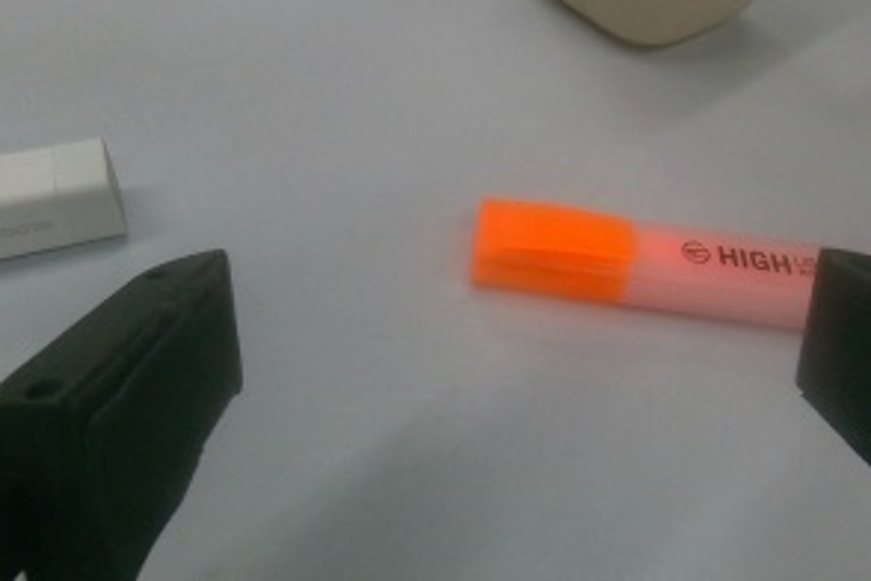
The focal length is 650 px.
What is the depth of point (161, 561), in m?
0.121
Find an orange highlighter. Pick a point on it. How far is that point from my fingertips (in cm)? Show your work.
Where the fingertips would meet: at (511, 280), depth ≈ 11.4 cm
Orange highlighter: at (558, 250), depth ≈ 16.4 cm
Ahead = object depth - fingertip depth = 16.4 - 11.4 = 5.0 cm
Right of the fingertips ≈ 1.6 cm
Down from the fingertips ≈ -0.4 cm
Straight-line distance = √(ahead² + right² + down²) = √(5.0² + 1.6² + (-0.4)²) = 5.3 cm
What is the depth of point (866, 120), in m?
0.241
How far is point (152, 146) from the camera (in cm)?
19.4
